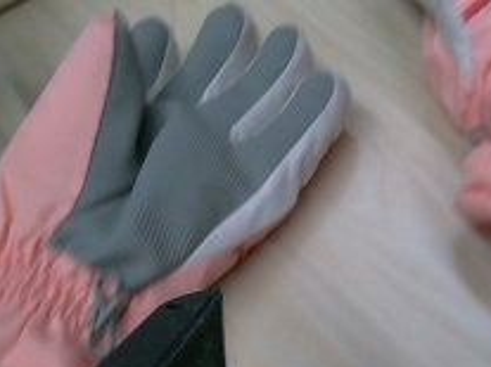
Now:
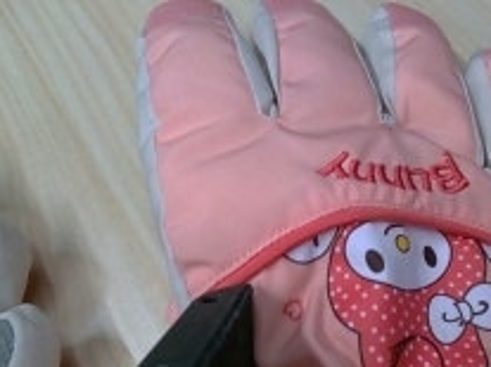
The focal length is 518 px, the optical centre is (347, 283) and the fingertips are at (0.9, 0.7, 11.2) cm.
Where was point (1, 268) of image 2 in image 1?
[310, 56]
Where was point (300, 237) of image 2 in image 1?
out of view
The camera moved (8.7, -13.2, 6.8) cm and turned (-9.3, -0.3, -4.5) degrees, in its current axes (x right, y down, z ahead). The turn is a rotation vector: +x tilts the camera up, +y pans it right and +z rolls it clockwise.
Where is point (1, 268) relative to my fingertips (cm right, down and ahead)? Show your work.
Match in image 1: (310, 56)
Lens distortion: small
With the camera's turn undone = (310, 56) rotated by (9.3, 0.3, 4.5) degrees = (333, -55)
Parallax in x = 333 - 1 = 332 px
Pixels from centre = 333 - 347 = -14 px
Depth = (focal length * move right - pixels from centre * move ahead) / parallax = (518 * 8.7 - (-14) * 6.8) / 332 = (4506.6 - (-95.2)) / 332 = 4601.8 / 332 = 13.9 cm
Right of the camera = (x - centre x) * depth / focal length = (1 - 347) * 13.9 / 518 = -9.3 cm
Down from the camera = (y - centre y) * depth / focal length = (268 - 283) * 13.9 / 518 = -0.4 cm
Offset = (right, down, depth) - fingertips = (-9.3, -0.4, 13.9) - (0.9, 0.7, 11.2) = (-10.2, -1.1, 2.7) cm
Between the fingers? no
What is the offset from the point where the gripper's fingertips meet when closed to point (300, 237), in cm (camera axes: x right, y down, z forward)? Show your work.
Match in image 1: out of view, so can't triangulate
Estimated depth: about 10.4 cm
Right of the camera = (x - centre x) * depth / focal length = (300 - 347) * 10.4 / 518 = -0.9 cm
Down from the camera = (y - centre y) * depth / focal length = (237 - 283) * 10.4 / 518 = -0.9 cm
Offset = (right, down, depth) - fingertips = (-0.9, -0.9, 10.4) - (0.9, 0.7, 11.2) = (-1.8, -1.6, -0.8) cm
Between the fingers? maybe
